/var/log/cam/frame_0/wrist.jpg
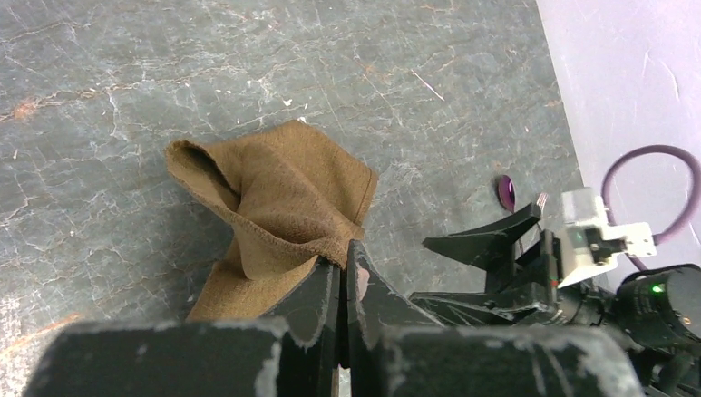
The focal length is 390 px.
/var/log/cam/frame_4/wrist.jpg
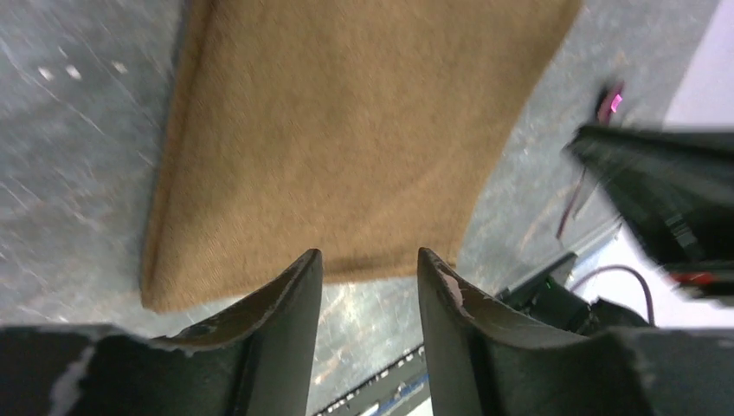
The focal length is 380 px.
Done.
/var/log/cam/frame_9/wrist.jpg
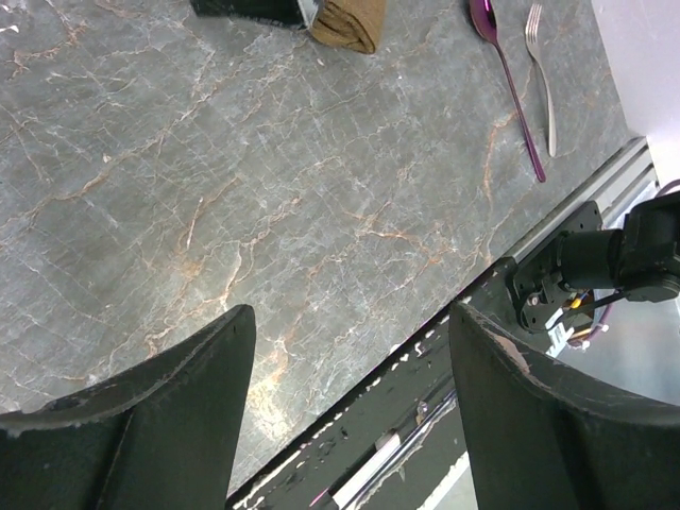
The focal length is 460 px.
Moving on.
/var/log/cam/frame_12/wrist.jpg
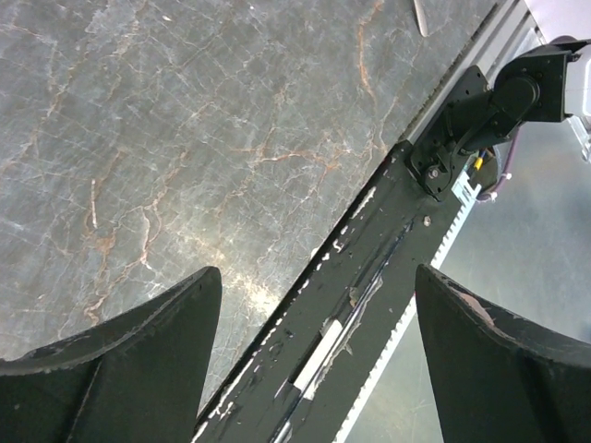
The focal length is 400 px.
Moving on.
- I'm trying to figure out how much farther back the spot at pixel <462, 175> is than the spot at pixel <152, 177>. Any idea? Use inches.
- 7.2 inches
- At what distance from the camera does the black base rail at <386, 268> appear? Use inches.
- 16.1 inches
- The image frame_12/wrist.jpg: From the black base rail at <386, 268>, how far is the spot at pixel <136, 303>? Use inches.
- 9.4 inches
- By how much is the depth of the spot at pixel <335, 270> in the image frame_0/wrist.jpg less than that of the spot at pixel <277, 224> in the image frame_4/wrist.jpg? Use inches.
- 3.7 inches
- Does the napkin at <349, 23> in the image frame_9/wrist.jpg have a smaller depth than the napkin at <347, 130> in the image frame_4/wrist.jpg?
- no
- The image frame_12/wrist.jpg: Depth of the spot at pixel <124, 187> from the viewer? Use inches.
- 11.5 inches
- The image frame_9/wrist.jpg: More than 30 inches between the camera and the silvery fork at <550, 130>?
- no
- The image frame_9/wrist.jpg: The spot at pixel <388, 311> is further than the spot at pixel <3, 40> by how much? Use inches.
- 5.1 inches
